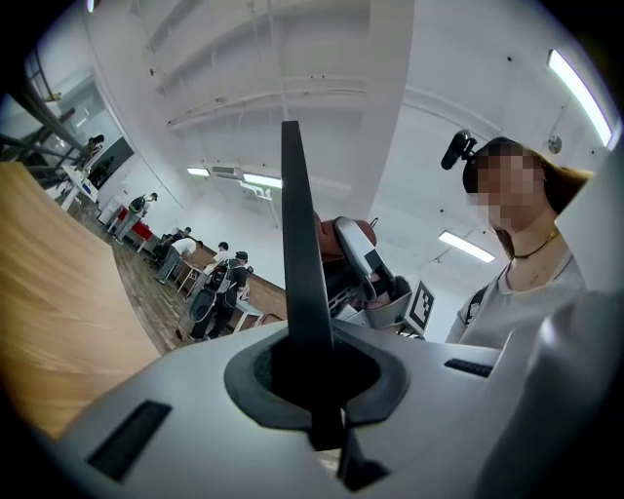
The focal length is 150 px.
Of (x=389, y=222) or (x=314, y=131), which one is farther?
(x=389, y=222)

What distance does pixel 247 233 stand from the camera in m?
4.021

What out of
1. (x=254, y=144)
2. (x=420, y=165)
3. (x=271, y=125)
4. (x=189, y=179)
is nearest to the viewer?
(x=420, y=165)

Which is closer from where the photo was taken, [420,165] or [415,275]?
[420,165]

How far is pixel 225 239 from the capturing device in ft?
12.976

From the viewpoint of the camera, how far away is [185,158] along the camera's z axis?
3.840 meters

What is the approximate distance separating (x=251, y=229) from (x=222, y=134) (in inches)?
103.23

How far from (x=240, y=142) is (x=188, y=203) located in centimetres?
352.7

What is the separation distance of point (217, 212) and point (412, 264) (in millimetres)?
6000

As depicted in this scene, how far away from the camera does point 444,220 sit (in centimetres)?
225.2

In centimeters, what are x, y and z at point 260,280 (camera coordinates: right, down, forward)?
(-120.4, 77.4, 344.4)

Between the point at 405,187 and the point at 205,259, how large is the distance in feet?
16.490

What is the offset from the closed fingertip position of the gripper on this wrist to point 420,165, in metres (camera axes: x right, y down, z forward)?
(1.676, -1.328, 1.671)

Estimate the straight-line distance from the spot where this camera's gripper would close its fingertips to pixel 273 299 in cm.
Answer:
342.9

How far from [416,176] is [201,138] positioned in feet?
17.243

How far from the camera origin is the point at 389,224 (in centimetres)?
304.4

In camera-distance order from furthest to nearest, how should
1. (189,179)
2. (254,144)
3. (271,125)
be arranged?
(189,179) → (254,144) → (271,125)

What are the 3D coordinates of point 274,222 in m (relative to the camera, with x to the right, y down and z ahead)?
(-0.970, -0.691, 3.885)

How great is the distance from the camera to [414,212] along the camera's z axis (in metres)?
2.498

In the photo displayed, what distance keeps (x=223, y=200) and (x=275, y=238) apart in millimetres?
2665

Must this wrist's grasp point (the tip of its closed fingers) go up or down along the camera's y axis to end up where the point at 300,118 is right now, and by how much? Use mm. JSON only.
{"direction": "up", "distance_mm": 2183}

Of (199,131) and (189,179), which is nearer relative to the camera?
(199,131)

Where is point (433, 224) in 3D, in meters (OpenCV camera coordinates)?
(2.460, -0.476, 2.453)

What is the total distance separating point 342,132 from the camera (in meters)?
1.932

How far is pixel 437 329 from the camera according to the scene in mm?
2584

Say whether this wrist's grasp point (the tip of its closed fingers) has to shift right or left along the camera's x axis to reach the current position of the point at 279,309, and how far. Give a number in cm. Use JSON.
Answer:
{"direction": "left", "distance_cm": 70.6}

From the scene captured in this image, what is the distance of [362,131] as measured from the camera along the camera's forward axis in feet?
2.690
